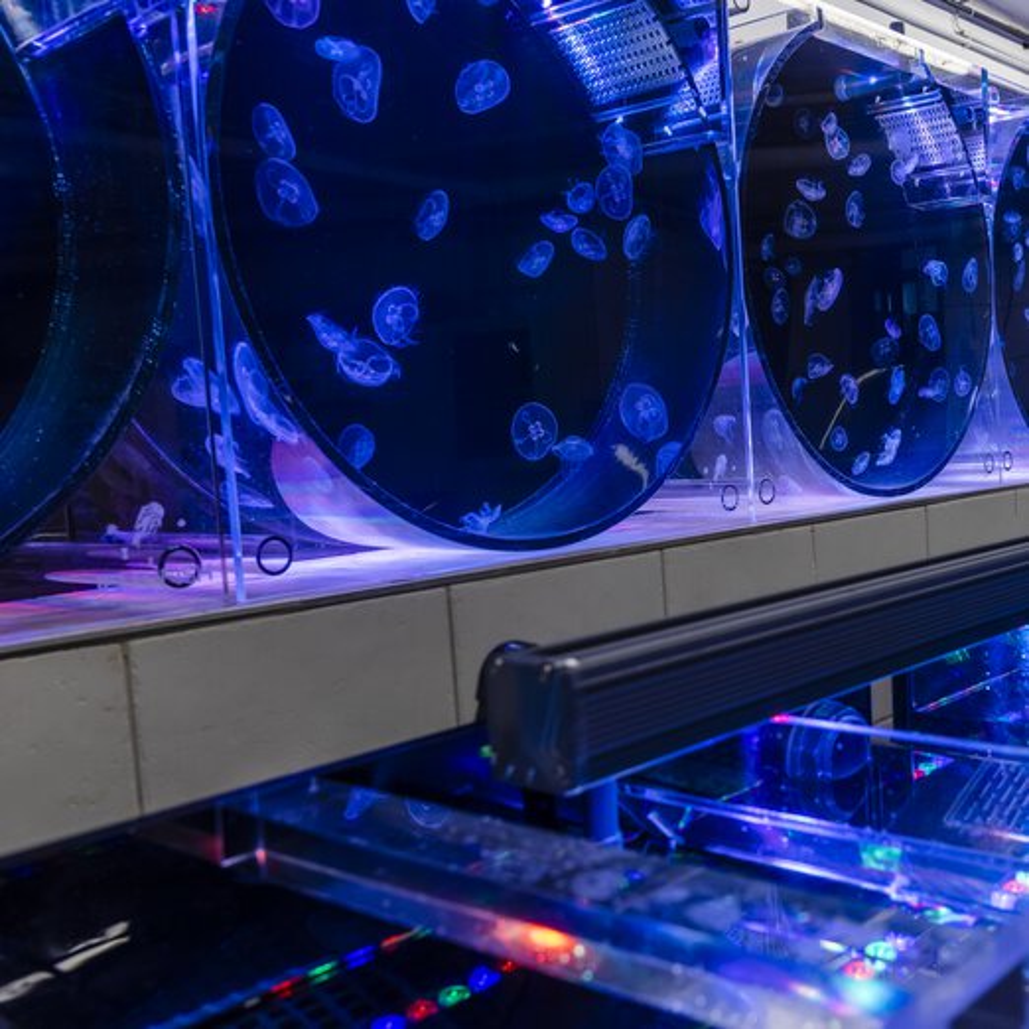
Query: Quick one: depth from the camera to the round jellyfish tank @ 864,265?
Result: 122.6 in.
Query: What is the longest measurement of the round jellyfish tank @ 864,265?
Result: 31.1 in.
